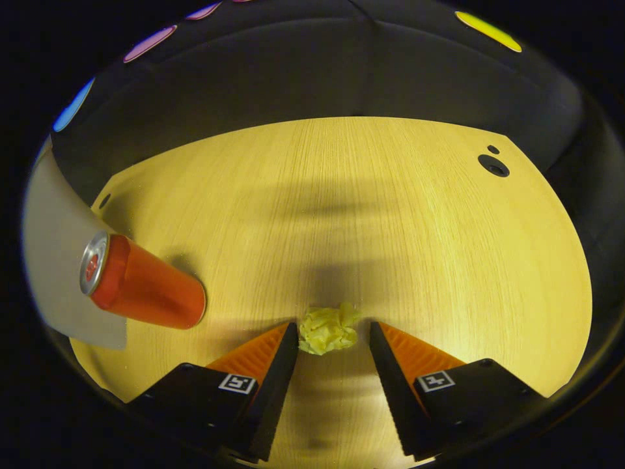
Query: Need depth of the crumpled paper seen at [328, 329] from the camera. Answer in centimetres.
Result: 14.6cm.
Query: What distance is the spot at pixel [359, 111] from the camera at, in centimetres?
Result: 34.6cm.
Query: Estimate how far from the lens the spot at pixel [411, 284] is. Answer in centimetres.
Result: 17.2cm.
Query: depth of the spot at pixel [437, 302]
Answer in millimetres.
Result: 156mm.
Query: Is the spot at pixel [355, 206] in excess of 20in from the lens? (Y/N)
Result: N.
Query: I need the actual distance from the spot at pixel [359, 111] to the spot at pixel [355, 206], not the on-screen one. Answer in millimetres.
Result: 278mm.
